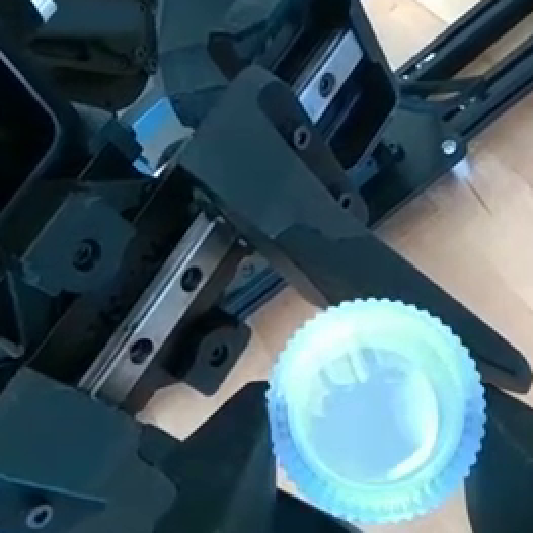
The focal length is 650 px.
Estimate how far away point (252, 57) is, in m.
0.155
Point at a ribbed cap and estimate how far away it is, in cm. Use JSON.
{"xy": [377, 412], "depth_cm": 8.9}
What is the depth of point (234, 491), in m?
0.064
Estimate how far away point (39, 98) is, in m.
0.135
